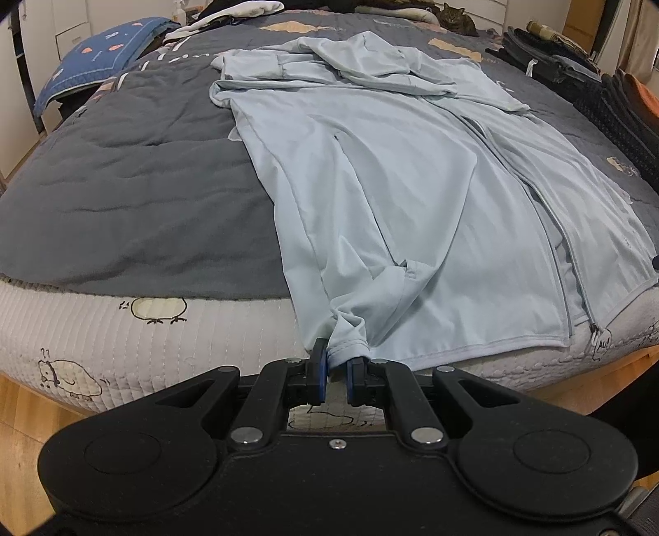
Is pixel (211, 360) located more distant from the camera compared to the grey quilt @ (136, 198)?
No.
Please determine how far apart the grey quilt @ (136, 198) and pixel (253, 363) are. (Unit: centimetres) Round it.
18 cm.
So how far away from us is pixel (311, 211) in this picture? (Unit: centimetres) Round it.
21 cm.
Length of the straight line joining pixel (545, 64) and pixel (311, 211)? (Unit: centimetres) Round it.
105 cm.
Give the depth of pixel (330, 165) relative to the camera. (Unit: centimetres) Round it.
24 cm.
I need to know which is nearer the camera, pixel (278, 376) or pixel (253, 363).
Pixel (278, 376).
